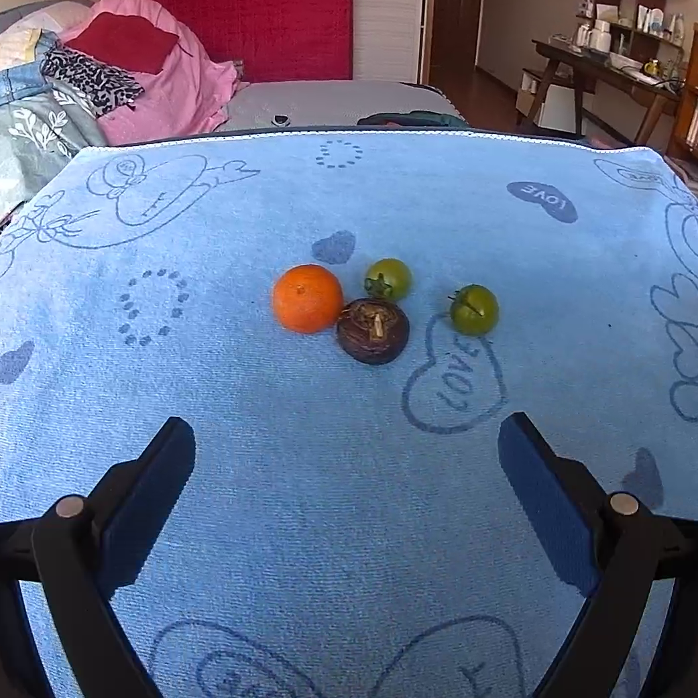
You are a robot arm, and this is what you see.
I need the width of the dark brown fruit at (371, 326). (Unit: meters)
0.039 meters

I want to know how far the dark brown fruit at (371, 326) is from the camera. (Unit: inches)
8.5 inches, roughly.

